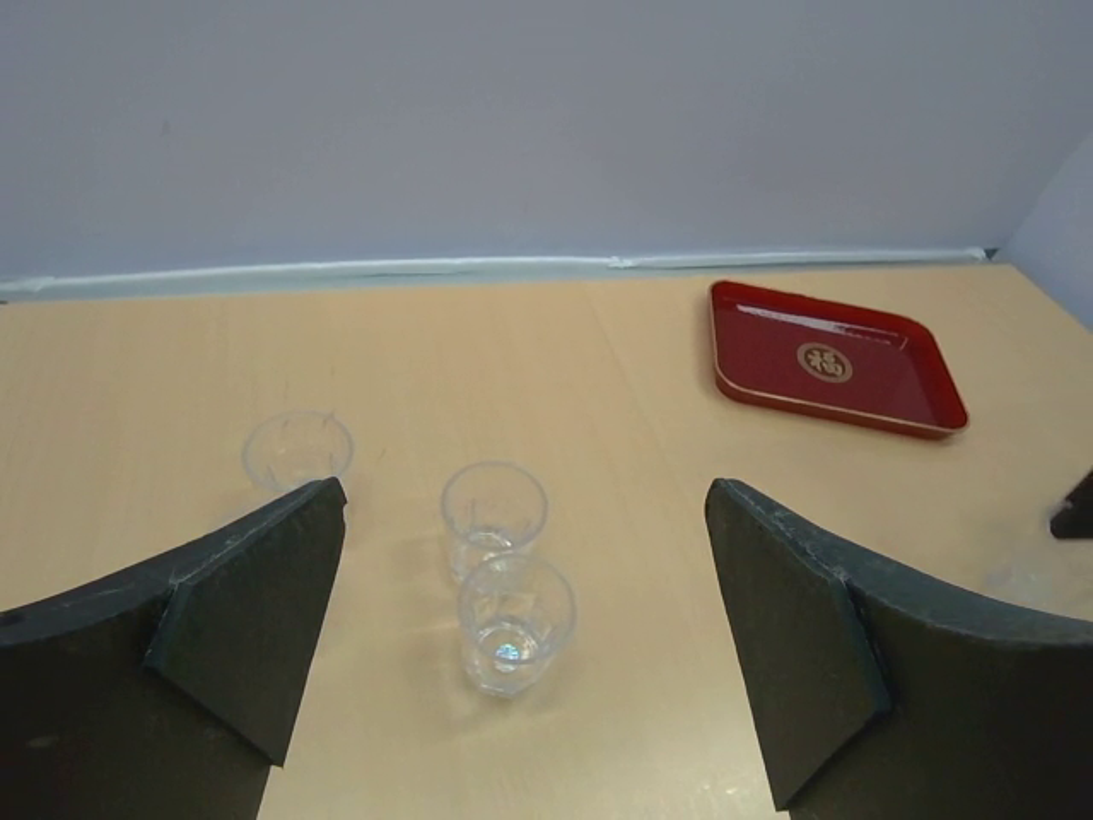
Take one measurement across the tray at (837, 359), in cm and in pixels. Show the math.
Physical size ~ 23.2 cm
Edge pixels: (715, 337), (953, 385)
Size in pixels = sqrt((953 - 715)**2 + (385 - 337)**2) = 243 px
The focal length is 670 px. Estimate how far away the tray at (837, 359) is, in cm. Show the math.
Distance = focal length * physical size / size in pixels = 670 * 23.2 / 243 = 64.0 cm
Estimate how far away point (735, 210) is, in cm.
72.3
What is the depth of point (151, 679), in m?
0.079
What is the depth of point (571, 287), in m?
0.667
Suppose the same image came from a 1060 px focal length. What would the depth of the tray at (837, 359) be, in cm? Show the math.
Distance = focal length * physical size / size in pixels = 1060 * 23.2 / 243 = 101.2 cm
